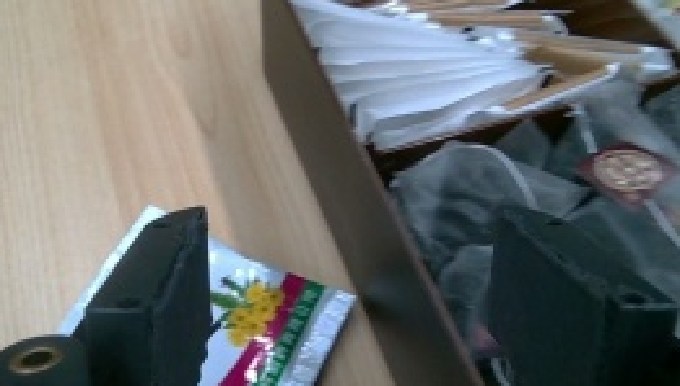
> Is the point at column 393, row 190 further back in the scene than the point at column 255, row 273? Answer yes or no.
no
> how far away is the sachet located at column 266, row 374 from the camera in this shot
approx. 174 mm
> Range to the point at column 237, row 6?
approx. 273 mm
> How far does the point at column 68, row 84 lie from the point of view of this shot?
approx. 238 mm
